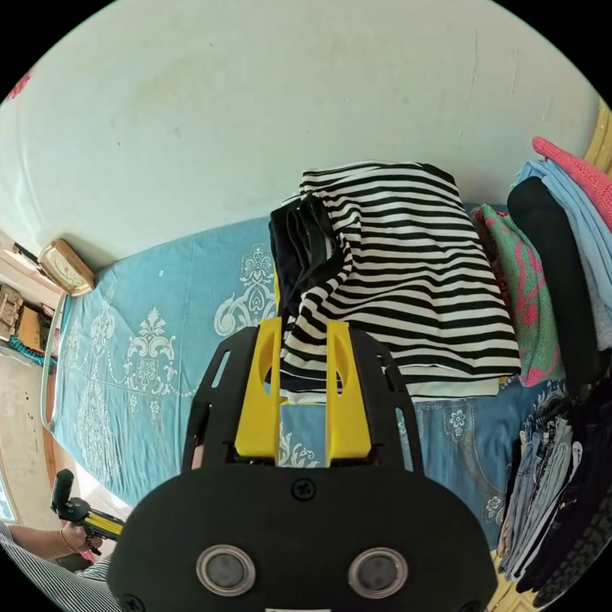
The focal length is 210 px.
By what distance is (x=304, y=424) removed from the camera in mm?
391

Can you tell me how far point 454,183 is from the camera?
274mm

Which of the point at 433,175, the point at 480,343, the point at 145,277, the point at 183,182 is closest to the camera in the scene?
the point at 480,343

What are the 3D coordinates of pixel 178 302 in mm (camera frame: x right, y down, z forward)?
(-403, -18, 594)

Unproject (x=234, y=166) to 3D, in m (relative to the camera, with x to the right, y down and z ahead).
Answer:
(-0.190, -0.380, 0.483)

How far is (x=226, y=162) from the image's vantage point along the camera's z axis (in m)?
0.47

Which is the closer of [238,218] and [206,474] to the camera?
[206,474]

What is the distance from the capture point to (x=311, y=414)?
39.7 centimetres

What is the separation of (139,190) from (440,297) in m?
0.83

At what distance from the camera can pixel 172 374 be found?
503mm

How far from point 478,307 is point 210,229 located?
794mm

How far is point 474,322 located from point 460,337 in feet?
0.09

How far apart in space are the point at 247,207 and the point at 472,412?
81.3 cm

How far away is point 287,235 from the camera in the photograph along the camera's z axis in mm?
310

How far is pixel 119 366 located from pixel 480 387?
0.98 metres

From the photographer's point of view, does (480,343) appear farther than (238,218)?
No

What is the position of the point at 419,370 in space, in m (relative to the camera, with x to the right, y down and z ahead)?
(0.121, 0.066, 0.197)

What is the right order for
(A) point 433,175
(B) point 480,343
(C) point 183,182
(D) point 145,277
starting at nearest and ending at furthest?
(B) point 480,343 → (A) point 433,175 → (C) point 183,182 → (D) point 145,277

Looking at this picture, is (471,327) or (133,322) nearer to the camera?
(471,327)

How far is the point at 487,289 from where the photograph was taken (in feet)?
0.70

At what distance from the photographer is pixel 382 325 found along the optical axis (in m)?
0.22

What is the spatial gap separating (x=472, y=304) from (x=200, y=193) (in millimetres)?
713

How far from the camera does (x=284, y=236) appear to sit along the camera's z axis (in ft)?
1.02
